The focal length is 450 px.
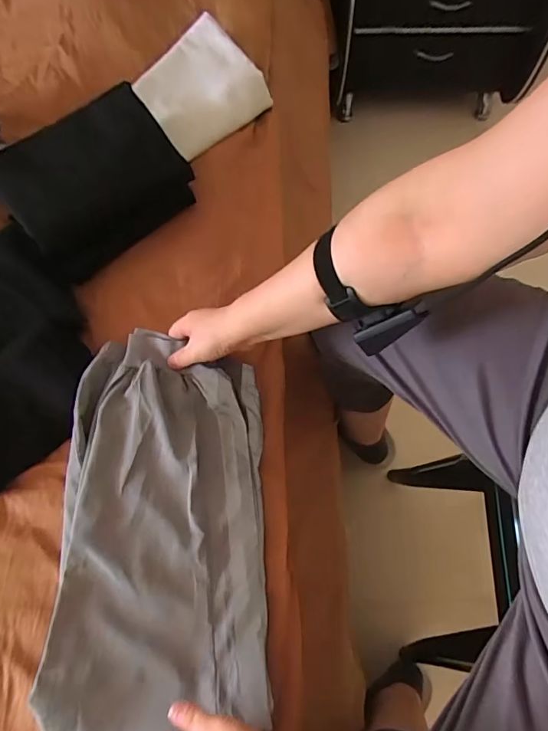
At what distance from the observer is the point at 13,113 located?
834 mm

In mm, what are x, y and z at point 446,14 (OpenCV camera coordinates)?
(428, -857, 1245)

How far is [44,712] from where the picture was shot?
41.7cm

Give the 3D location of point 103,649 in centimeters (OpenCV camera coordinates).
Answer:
(-18.4, 30.7, 45.3)

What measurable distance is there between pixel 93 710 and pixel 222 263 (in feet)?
1.871

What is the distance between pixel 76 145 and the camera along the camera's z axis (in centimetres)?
64.6

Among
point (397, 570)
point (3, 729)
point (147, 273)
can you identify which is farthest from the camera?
point (397, 570)

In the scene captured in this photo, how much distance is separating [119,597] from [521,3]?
5.213 ft

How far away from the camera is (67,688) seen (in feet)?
1.410

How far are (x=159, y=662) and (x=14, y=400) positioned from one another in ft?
1.157

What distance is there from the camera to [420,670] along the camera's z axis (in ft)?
2.534

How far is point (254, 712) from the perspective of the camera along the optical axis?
0.424 metres

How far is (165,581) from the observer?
0.485m

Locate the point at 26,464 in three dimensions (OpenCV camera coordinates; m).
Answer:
(-0.316, 0.130, 0.567)

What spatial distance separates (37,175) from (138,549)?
506mm

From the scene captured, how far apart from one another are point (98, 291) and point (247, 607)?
0.476 metres

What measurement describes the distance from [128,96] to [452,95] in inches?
44.53

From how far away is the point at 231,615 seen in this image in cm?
48.5

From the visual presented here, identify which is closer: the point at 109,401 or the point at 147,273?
the point at 109,401

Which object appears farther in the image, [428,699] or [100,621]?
[428,699]

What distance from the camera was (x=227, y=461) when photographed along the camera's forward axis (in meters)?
0.553

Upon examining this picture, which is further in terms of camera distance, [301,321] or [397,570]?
[397,570]

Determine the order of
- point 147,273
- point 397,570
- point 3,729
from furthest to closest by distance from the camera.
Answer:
1. point 397,570
2. point 147,273
3. point 3,729
